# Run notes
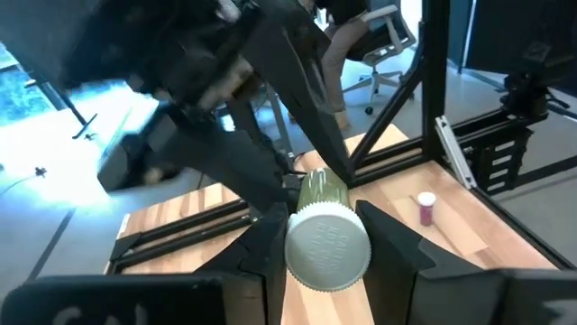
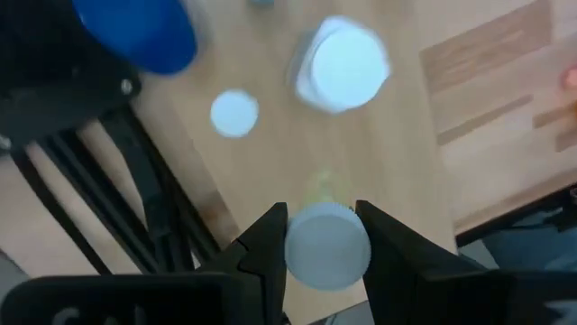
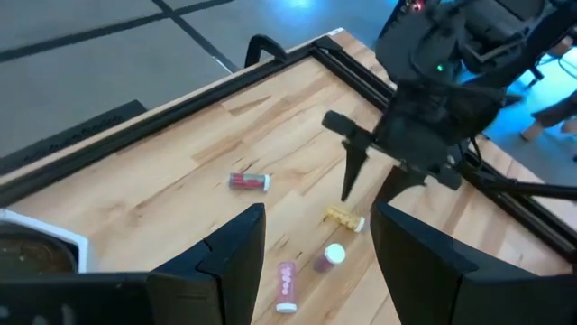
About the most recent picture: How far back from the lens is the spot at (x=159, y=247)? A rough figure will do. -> It's 0.39 m away.
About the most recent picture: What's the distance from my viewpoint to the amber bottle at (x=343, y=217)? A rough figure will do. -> Looks like 0.50 m.
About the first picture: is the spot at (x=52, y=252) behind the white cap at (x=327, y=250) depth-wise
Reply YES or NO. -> YES
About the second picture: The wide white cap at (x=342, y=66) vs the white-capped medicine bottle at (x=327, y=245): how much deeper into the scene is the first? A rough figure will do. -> The wide white cap at (x=342, y=66) sits 0.06 m further back.
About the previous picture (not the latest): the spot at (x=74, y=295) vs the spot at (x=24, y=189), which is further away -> The spot at (x=24, y=189) is deeper.
